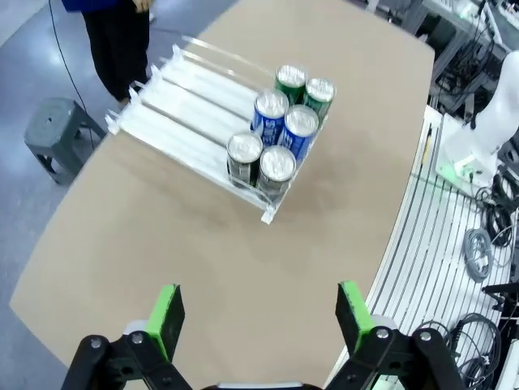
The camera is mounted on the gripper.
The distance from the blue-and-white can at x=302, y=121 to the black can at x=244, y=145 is 0.09 m.
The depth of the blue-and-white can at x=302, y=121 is 0.42 m.
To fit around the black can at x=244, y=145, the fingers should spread 0.04 m.
